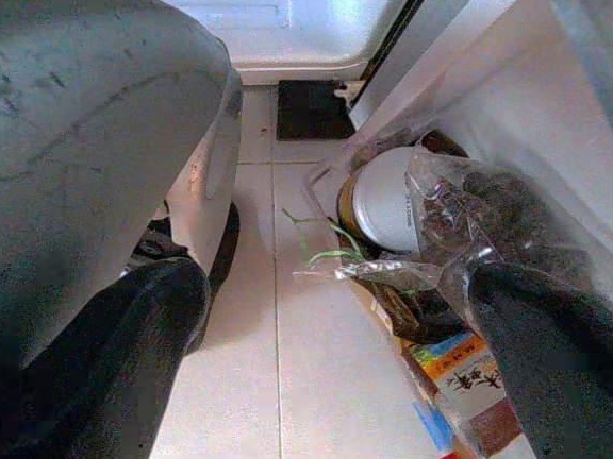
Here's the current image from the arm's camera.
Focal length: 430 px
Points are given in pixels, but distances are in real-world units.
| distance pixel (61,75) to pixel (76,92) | 0.4 cm. |
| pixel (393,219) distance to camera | 32.8 cm. |
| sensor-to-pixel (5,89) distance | 6.9 cm. |
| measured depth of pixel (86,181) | 8.4 cm. |
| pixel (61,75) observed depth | 7.9 cm. |
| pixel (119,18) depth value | 9.8 cm. |
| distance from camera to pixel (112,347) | 6.4 cm. |
